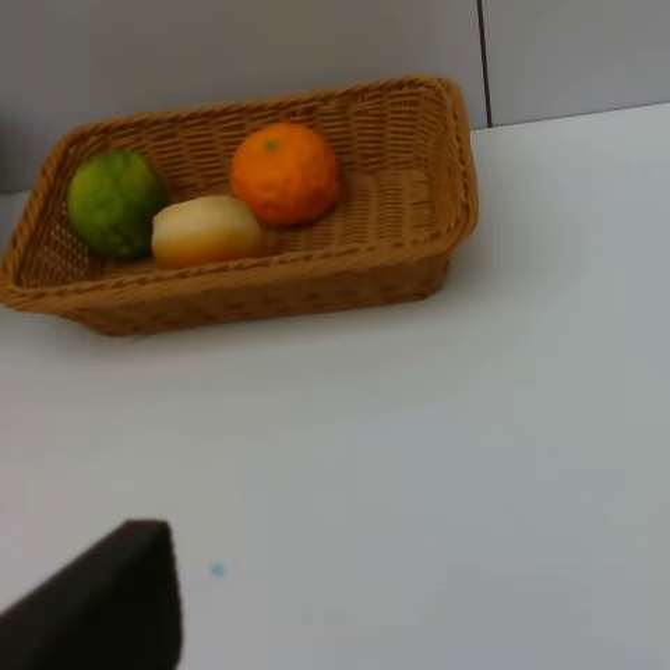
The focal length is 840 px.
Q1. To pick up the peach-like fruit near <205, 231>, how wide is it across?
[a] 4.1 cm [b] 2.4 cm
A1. a

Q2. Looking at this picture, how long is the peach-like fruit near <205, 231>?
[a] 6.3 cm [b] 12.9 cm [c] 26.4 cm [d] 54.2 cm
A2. a

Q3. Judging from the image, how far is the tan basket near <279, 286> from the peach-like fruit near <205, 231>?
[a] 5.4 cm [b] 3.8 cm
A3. a

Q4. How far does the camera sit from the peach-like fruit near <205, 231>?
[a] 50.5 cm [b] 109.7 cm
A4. a

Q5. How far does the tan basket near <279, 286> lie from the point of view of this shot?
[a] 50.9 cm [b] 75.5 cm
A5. a

